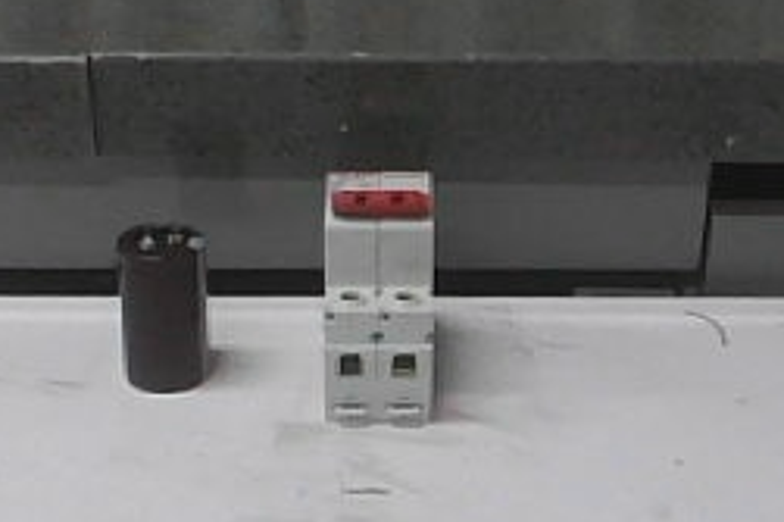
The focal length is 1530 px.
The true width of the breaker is 0.034 m.
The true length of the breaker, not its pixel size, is 0.081 m.
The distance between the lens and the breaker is 0.493 m.
